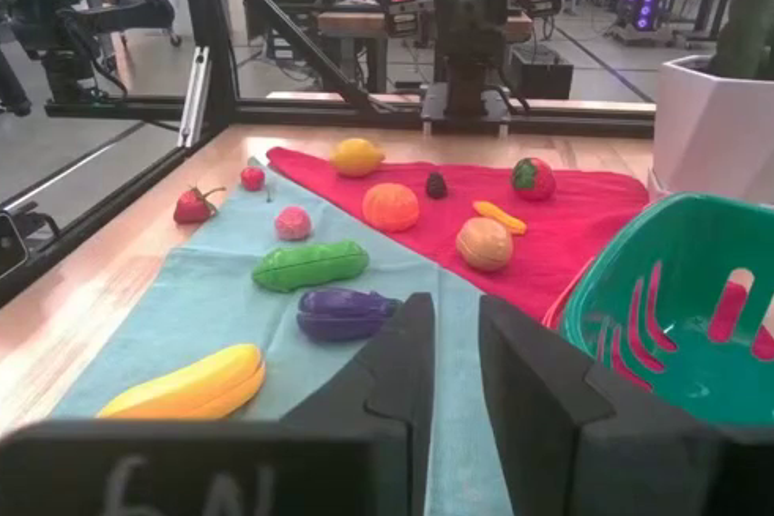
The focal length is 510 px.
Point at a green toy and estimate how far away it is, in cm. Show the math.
Position in the image: (305, 265)
Endpoints: (252, 273), (368, 260)
Apparent span = √((368 − 252)² + (273 − 260)²) = 117 px
Physical span ≈ 8.9 cm
Depth = focal length × physical span / apparent span = 510 × 8.9 / 117 = 38.8 cm
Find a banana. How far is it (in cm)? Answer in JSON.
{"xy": [204, 390], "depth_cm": 27.0}
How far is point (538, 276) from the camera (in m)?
0.41
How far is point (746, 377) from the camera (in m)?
0.32
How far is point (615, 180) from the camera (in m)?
0.57
